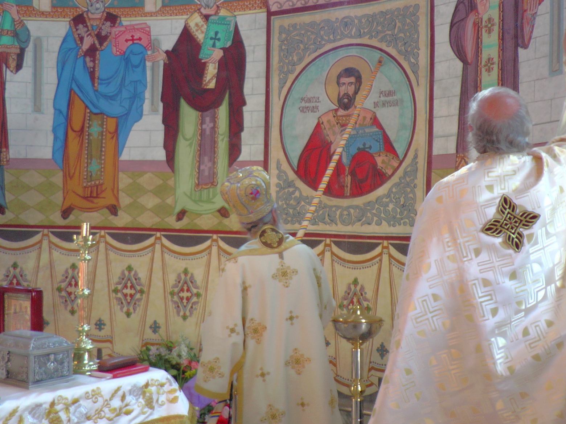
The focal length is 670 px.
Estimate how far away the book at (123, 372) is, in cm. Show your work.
Endpoints: (91, 376), (149, 366)
True span ≈ 22.2 cm
Apparent span = sqrt((149 - 91)^2 + (376 - 366)^2) = 59 px
Depth = focal length * true span / apparent span = 670 * 22.2 / 59 = 252.1 cm
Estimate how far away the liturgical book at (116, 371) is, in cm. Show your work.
Endpoints: (91, 376), (149, 367)
True span ≈ 21.9 cm
Apparent span = sqrt((149 - 91)^2 + (376 - 367)^2) = 59 px
Depth = focal length * true span / apparent span = 670 * 21.9 / 59 = 248.7 cm
